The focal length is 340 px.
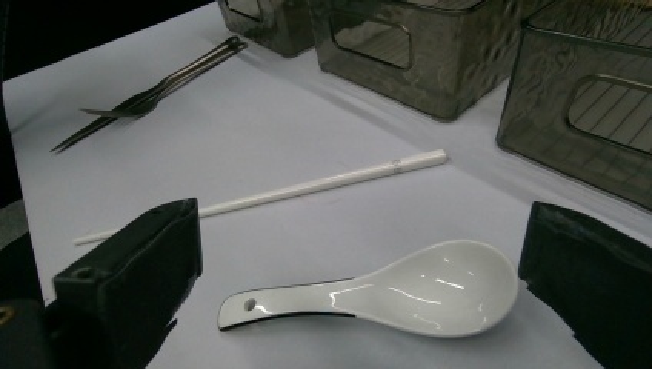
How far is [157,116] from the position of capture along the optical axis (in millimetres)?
319

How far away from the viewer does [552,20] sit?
0.18 m

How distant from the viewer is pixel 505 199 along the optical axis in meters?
0.18

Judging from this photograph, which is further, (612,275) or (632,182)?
(632,182)

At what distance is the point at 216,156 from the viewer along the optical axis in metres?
0.26

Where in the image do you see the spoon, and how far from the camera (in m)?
[400,294], 0.152 m

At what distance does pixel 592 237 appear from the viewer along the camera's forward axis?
65mm

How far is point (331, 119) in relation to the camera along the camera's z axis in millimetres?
261

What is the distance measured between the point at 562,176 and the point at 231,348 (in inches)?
7.73

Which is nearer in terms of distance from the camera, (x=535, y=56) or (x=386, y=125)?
(x=535, y=56)

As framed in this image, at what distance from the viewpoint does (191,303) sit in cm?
17.4

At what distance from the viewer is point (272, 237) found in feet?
0.64

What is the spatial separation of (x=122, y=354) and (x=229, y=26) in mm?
443

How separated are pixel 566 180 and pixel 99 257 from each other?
212 millimetres

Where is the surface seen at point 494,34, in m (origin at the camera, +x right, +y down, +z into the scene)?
(0.111, -0.098, 0.218)

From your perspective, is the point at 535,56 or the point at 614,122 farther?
the point at 614,122

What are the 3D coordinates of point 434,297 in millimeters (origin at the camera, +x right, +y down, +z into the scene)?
(48, 50, 146)

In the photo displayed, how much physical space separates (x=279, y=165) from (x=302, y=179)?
0.02m
